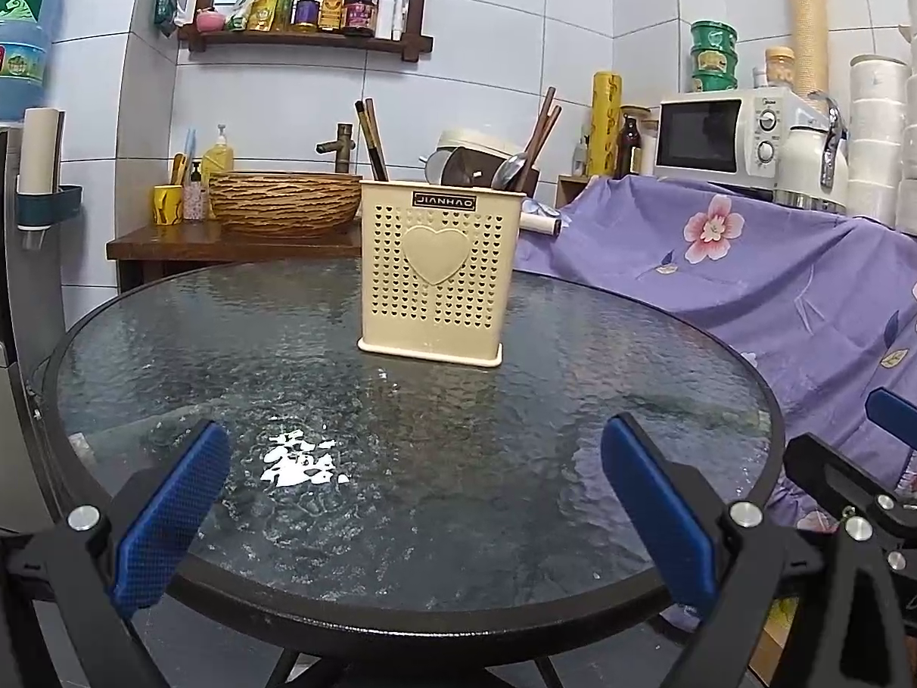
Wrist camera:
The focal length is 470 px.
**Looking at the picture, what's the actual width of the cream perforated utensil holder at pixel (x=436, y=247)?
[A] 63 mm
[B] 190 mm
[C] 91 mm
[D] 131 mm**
[D]

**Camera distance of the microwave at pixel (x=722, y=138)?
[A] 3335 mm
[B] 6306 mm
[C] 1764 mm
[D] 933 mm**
[D]

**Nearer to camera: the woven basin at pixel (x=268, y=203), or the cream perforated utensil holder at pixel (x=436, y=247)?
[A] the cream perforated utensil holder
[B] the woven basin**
[A]

